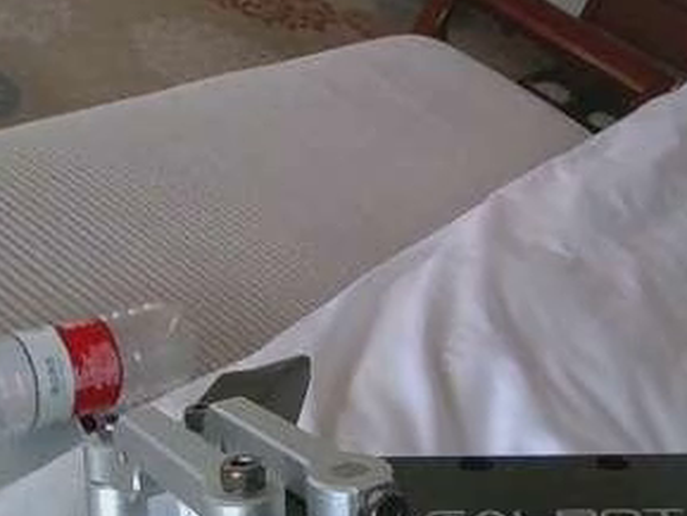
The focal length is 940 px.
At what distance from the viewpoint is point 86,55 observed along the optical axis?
209.7 centimetres

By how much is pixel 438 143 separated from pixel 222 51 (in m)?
1.230

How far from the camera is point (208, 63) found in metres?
2.306

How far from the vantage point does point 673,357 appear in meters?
0.687

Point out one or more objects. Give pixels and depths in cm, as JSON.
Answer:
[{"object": "bottle", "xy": [5, 379], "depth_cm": 62.0}]

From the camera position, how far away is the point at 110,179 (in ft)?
3.078

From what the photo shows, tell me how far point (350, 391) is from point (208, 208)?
1.481 feet

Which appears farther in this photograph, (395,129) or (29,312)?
(395,129)

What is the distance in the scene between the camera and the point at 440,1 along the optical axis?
1.748 meters

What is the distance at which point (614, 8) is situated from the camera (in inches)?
120.37

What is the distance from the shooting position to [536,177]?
3.239 feet

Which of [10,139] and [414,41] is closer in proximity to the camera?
[10,139]

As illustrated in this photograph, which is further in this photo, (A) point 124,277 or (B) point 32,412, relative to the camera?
(A) point 124,277

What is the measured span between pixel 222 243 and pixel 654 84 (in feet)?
3.303

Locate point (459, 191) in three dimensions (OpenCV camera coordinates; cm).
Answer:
(15.3, -8.7, 121.2)

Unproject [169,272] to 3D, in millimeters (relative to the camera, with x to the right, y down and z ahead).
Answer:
(-149, 11, 854)

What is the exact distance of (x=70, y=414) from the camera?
642 mm

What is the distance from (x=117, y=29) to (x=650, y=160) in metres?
1.542
